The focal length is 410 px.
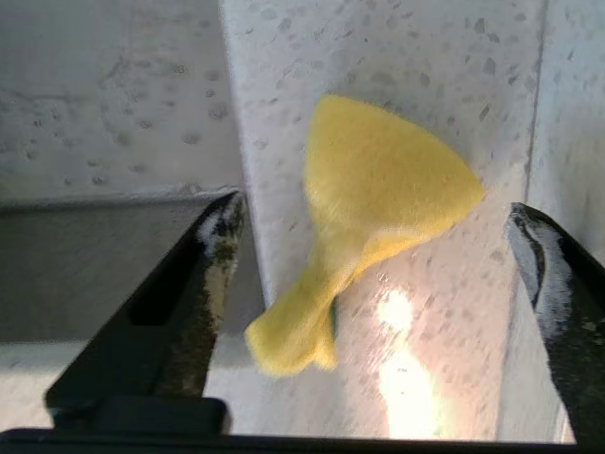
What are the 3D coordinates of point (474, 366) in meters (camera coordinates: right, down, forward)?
(0.073, 0.060, 0.166)

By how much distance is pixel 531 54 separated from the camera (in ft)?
0.401

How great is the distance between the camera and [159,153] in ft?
1.141

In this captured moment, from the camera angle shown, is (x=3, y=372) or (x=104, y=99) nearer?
(x=3, y=372)

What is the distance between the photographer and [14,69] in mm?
336

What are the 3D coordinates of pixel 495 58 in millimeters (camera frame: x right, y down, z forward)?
(61, -54, 124)

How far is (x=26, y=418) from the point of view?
0.202 m

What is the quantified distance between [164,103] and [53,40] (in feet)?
0.298

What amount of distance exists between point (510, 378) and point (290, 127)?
136 mm

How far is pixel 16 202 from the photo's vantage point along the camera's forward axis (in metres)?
0.373

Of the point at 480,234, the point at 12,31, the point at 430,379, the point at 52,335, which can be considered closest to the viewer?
the point at 480,234

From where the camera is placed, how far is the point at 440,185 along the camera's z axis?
126 millimetres

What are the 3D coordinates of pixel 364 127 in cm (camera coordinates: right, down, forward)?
(2.0, -3.1, 12.6)

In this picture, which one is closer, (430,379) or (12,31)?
(430,379)

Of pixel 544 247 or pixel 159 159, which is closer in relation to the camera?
pixel 544 247

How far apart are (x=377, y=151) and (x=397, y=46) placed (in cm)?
3.5

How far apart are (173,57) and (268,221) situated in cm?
22.8

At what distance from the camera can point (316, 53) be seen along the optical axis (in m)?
0.133

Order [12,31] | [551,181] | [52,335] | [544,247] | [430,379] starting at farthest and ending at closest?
[12,31] > [52,335] > [430,379] > [551,181] > [544,247]

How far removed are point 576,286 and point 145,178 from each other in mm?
337

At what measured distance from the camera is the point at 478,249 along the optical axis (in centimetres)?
14.6

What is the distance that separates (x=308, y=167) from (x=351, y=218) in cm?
2.2

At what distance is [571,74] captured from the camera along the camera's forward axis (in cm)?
11.0
